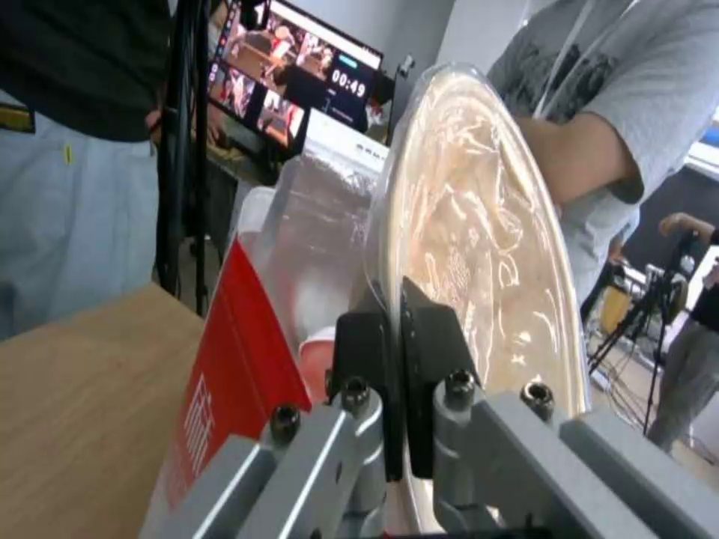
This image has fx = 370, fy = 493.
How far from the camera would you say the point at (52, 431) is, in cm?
~37.2 centimeters
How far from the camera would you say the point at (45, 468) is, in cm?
~34.6 centimeters
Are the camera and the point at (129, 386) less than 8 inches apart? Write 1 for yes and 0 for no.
0
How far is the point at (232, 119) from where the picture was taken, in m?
~1.305 meters
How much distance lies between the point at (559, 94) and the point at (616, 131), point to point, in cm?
~18.4 centimeters
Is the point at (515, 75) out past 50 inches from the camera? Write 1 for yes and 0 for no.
0
